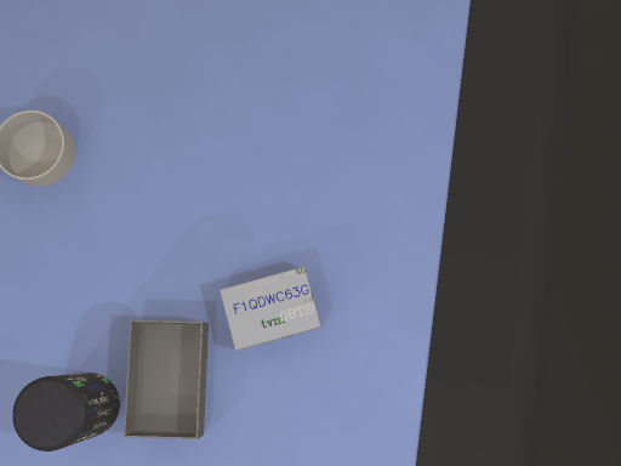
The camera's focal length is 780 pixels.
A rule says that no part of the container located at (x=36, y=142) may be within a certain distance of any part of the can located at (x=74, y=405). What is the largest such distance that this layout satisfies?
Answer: 208 mm
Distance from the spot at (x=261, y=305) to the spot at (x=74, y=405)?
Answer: 203 mm
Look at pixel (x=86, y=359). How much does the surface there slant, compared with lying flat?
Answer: 0°
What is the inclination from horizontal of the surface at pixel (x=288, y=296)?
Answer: 0°
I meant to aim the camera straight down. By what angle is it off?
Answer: 9°
